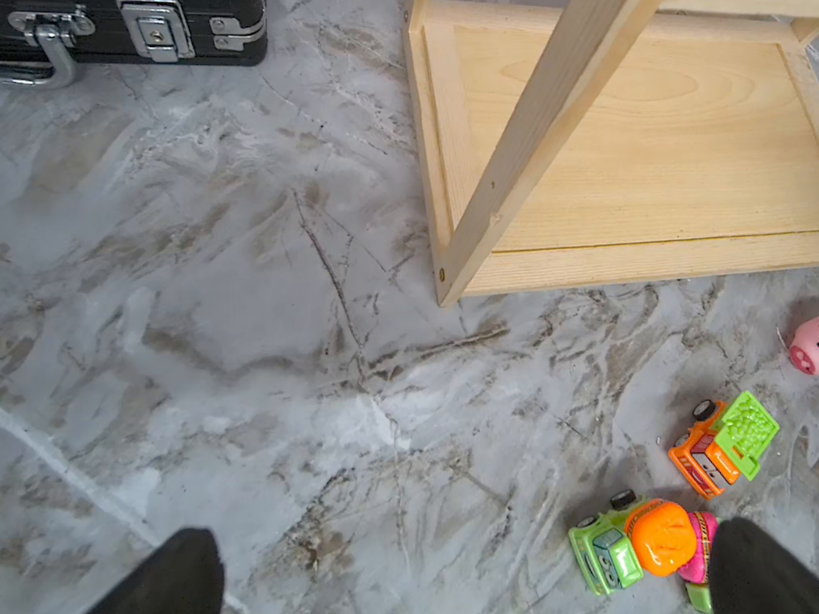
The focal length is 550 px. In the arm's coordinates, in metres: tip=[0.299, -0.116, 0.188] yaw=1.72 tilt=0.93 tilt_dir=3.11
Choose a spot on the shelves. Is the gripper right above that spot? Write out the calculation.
Shelves: pixel (571, 71)
Going straight down, the gripper lands at: (369, 528)
Offset right in the image ≈ 0.026 m
Offset up in the image ≈ 0.099 m
Image right, in the arm's axes = (cos(yaw), sin(yaw)) = (cos(1.72), sin(1.72)) = (-0.149, 0.989)
Image up, in the arm's axes = (-sin(yaw), cos(yaw)) = (-0.989, -0.149)
Move = offset right × image right + offset up × image up = 0.026 × (-0.149, 0.989) + 0.099 × (-0.989, -0.149) = (-0.102, 0.011) m
Target = tip + move = (0.299, -0.116) + (-0.102, 0.011) = (0.197, -0.105) m
Distance to move = √((-0.102)² + 0.011²) = 0.103 m
Lined up (within 0.02 m)? 0.103 ≥ 0.02, so no
